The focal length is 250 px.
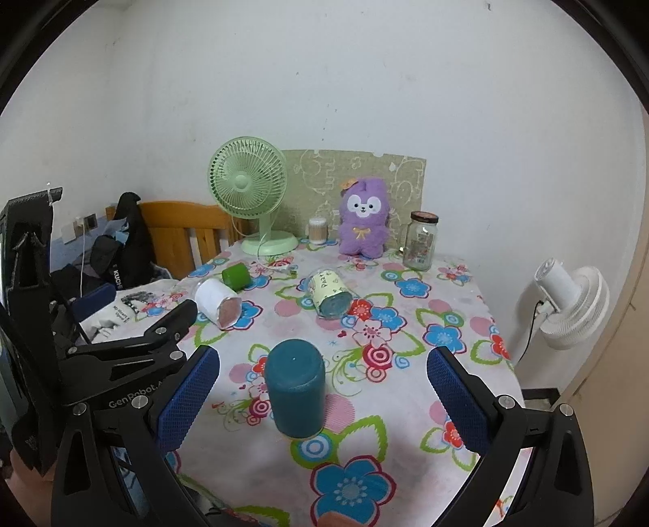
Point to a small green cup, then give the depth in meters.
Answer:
[236,276], 0.496 meters

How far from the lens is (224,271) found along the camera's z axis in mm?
494

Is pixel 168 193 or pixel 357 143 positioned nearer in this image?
pixel 357 143

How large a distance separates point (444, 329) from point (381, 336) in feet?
0.405

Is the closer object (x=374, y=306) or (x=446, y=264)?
(x=374, y=306)

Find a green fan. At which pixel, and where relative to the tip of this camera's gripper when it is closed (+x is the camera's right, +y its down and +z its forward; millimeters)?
(248, 191), offset (-182, -243, 431)

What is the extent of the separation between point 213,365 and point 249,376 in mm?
240

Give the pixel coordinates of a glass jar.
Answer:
[421, 240]

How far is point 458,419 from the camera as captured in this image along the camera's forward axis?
74 millimetres

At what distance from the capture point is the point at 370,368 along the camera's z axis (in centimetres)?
33.3

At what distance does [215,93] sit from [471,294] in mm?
1003

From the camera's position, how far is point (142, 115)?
0.716 meters

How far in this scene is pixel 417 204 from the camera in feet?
2.215

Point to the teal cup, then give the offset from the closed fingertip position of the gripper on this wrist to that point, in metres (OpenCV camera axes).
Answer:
(295, 392), offset (-0.024, 0.057, 0.056)

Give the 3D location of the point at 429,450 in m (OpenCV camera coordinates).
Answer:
(0.119, 0.195, 0.212)

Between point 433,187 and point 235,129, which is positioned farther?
point 235,129

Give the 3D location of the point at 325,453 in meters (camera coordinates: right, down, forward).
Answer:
(0.002, 0.190, 0.220)

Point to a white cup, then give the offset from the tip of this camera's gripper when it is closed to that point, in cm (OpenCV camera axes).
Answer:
(217, 302), offset (-17.1, 0.5, 24.5)

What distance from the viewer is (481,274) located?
2.305 feet

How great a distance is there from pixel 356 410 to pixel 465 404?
9.12 inches

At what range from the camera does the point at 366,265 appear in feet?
2.071

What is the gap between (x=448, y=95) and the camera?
19.74 inches

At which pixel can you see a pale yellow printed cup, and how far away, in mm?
(328, 293), 409 mm
